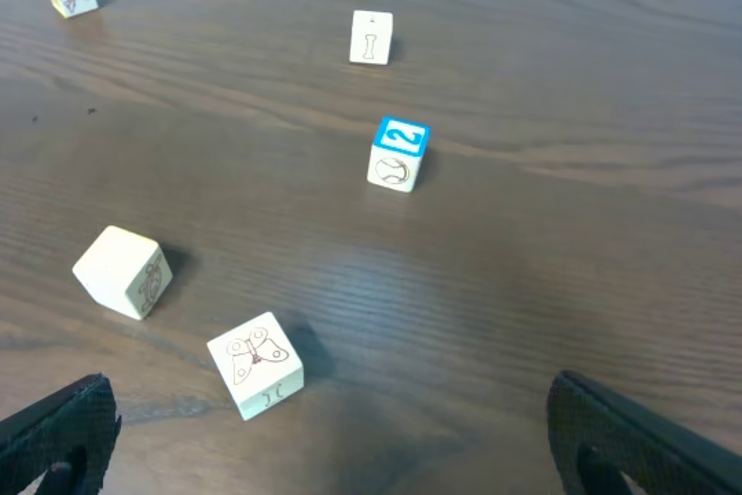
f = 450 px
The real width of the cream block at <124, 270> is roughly 4.0 centimeters.
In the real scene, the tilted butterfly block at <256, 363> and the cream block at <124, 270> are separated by 7.6 centimeters, point to point.
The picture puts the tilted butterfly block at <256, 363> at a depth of 18.1 centimeters.
